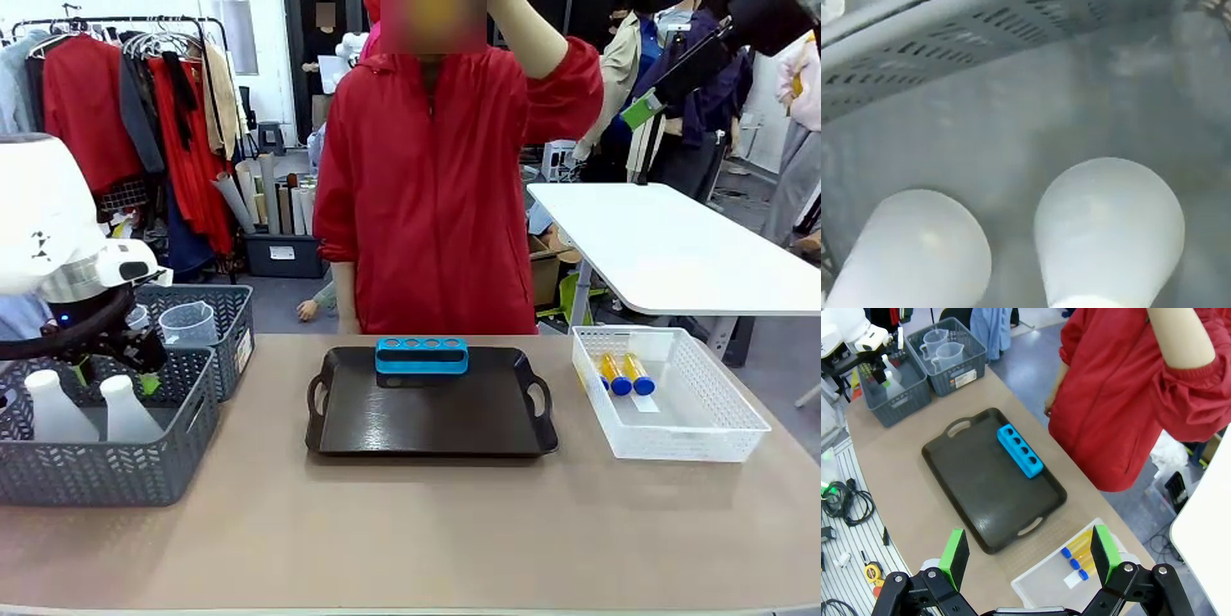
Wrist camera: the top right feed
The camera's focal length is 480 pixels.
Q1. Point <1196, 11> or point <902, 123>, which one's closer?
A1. point <1196, 11>

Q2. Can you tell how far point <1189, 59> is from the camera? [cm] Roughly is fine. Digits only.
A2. 25

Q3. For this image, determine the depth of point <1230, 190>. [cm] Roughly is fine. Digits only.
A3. 25

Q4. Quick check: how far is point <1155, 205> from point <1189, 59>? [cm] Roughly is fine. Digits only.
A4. 8

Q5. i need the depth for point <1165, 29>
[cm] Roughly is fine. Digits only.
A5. 25

